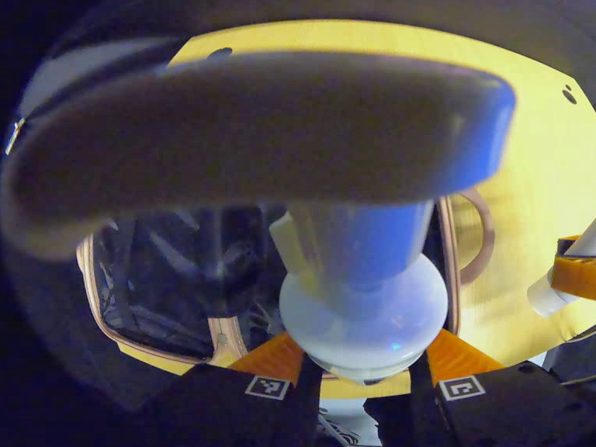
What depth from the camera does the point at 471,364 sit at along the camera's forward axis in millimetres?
63

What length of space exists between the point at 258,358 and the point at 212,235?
185 mm

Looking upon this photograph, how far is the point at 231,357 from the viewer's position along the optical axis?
0.733 ft

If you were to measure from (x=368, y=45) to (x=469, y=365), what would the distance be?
0.508 m

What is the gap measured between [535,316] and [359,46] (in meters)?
0.605

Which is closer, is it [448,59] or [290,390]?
[290,390]

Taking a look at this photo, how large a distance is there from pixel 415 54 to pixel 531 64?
0.341m

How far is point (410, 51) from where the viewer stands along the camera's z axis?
31.2 cm

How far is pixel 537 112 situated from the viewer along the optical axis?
0.258 meters

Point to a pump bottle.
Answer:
[352, 266]

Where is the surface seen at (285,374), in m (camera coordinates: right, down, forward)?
(-0.010, 0.065, 0.079)

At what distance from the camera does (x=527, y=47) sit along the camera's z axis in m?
0.234

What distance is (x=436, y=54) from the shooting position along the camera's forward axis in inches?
11.92

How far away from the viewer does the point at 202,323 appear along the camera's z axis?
0.791ft

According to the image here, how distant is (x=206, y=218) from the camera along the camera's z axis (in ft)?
0.846

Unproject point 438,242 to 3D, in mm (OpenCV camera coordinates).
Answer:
(133, 23, 210)
